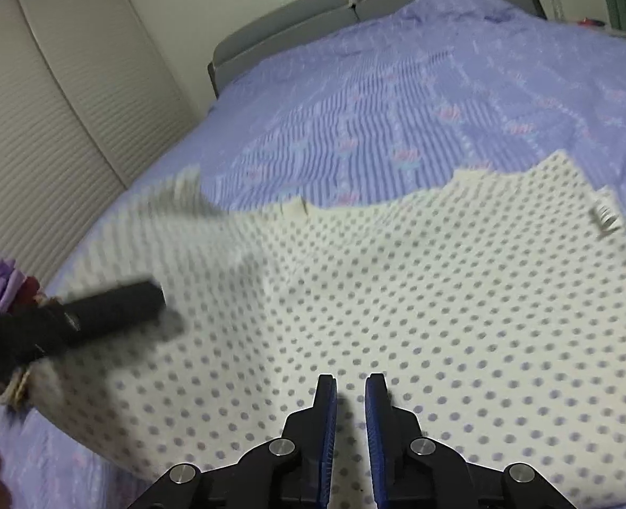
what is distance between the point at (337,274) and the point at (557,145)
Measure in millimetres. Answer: 189 mm.
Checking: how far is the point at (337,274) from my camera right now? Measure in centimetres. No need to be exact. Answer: 17 cm.
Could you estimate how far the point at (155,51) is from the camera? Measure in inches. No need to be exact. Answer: 73 in.
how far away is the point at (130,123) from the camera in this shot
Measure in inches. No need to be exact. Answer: 65 in.
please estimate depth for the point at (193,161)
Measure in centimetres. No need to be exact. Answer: 61 cm.
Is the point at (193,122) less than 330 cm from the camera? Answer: Yes.
